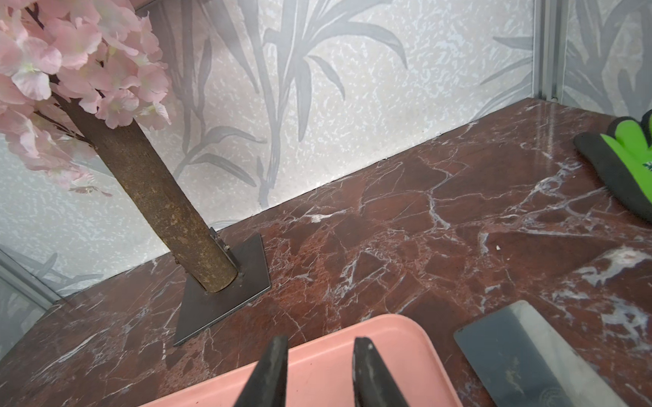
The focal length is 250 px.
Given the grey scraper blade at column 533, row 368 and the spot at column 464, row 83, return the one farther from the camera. The spot at column 464, row 83
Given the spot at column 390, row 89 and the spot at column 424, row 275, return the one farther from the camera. The spot at column 390, row 89
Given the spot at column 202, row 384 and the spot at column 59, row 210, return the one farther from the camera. The spot at column 59, row 210
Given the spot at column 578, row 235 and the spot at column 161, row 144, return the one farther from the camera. The spot at column 161, row 144
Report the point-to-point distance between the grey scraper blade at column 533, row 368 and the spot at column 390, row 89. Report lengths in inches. About 17.3 in
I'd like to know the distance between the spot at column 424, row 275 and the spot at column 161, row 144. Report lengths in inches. About 20.3 in
